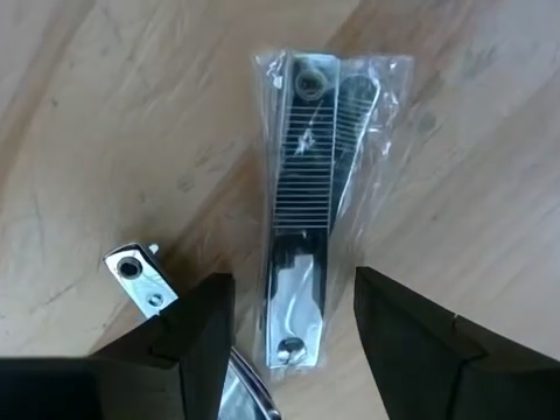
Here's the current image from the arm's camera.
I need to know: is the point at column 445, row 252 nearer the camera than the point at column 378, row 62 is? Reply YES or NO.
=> NO
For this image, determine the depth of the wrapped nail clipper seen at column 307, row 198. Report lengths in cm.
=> 8.7 cm
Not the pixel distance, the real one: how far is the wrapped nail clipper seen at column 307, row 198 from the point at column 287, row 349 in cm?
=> 4.7 cm
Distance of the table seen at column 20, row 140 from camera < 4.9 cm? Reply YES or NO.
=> NO
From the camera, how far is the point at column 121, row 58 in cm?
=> 7.0 cm
